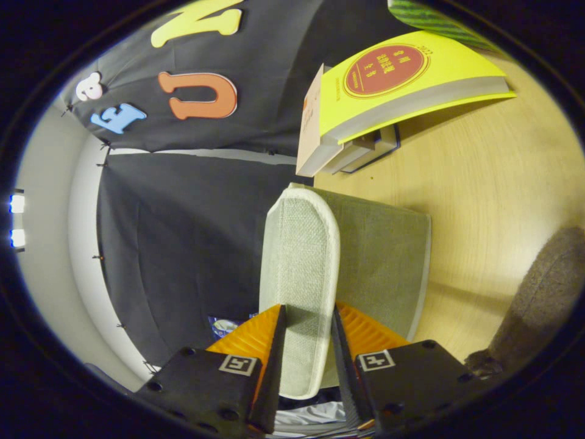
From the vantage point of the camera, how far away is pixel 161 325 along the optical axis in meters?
1.038

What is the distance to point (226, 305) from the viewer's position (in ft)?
3.636

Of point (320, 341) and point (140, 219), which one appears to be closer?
point (320, 341)

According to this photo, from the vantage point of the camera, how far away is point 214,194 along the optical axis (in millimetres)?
1040

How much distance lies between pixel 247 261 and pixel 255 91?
37.72 inches

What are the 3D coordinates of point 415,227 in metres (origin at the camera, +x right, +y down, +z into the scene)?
(0.132, 0.008, 0.186)

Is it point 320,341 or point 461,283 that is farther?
point 461,283

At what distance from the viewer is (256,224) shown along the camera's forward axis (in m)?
1.066

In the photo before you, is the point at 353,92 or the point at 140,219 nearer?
the point at 353,92

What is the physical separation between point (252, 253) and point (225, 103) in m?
0.872

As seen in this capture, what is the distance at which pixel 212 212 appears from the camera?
105.8 centimetres

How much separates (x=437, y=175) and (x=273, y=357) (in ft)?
0.866

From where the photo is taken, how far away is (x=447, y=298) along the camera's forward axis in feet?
0.488

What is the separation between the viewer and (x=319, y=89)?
0.329 m

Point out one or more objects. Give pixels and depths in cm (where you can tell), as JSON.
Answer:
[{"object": "light grey-green woven slipper", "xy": [301, 255], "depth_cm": 13.6}, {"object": "wooden table", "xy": [493, 183]}]

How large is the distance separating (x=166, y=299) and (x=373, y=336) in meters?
1.428

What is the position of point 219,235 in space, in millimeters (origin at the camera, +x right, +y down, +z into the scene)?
(-417, 97, 1077)

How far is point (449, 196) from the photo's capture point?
17.6cm
